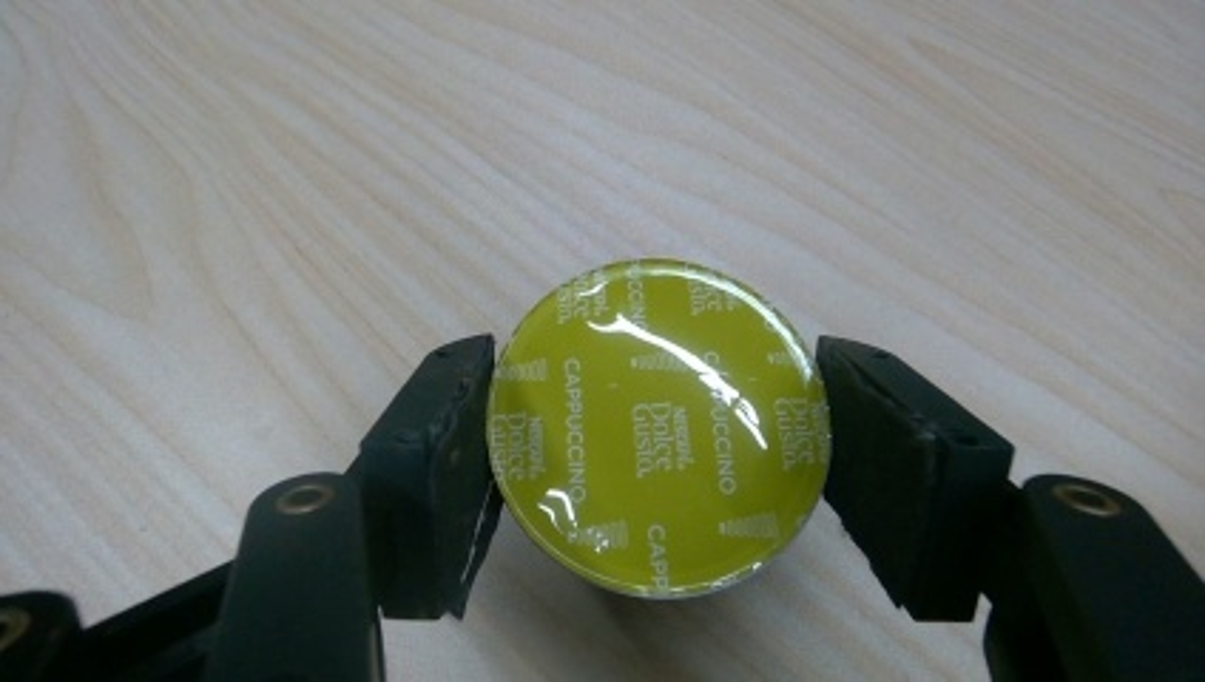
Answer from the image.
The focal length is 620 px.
Give me the width of the round yellow-green coffee capsule at (657,407), please.
Answer: ~44 millimetres
